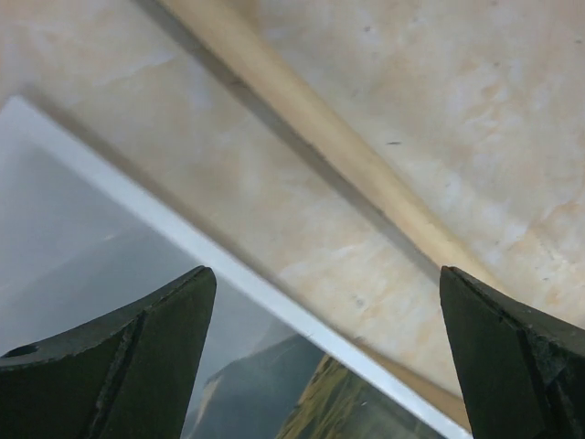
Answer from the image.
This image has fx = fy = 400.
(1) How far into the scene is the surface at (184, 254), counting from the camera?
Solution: roughly 8.0 in
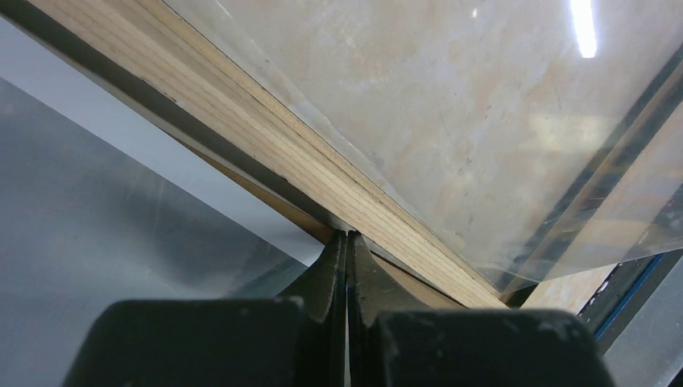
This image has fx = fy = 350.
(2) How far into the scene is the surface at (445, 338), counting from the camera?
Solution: roughly 1.2 in
